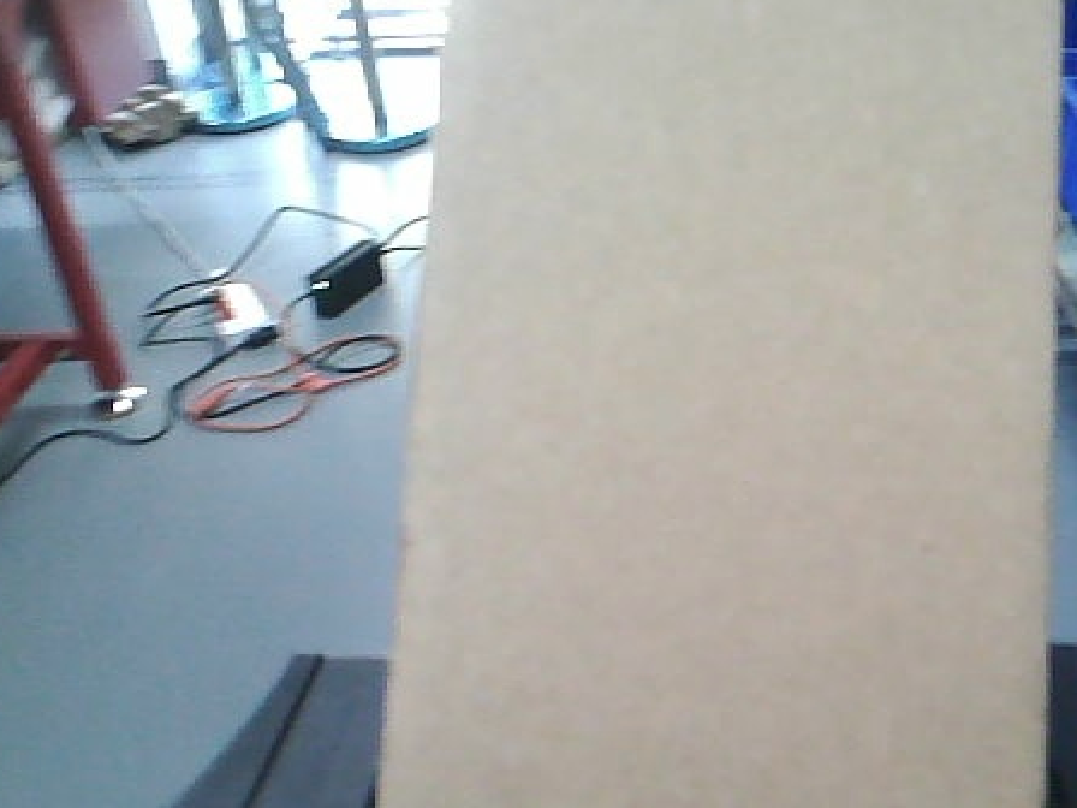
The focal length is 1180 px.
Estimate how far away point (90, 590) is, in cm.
170.5
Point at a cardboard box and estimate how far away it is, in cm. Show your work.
Location: (732, 347)
Endpoints: (409, 435), (1048, 450)
Size in the image = √((1048 - 409)² + (450 - 435)²) = 639 px
Physical size ≈ 4.4 cm
Depth = focal length · physical size / size in the image = 1180 · 4.4 / 639 = 8.1 cm
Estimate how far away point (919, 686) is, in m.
0.08
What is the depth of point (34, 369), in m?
2.04
